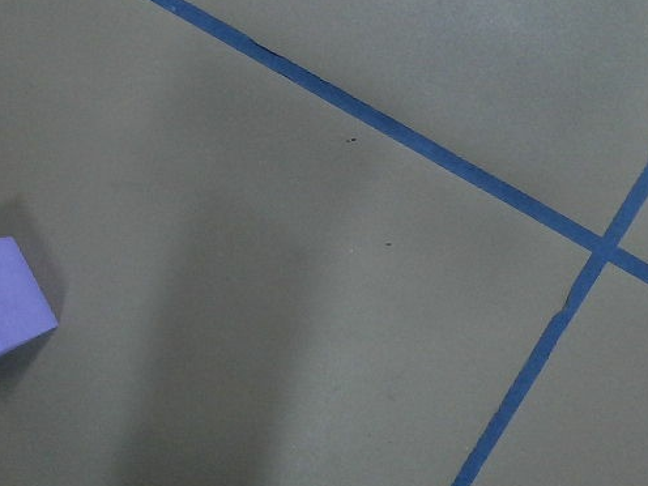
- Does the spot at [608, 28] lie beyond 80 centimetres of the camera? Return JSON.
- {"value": false}
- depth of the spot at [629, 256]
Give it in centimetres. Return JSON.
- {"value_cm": 34.7}
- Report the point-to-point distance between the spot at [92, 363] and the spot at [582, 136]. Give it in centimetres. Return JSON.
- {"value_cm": 31.9}
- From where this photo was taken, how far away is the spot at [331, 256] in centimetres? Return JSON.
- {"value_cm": 35.6}
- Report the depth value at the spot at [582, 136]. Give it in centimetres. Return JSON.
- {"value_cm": 34.3}
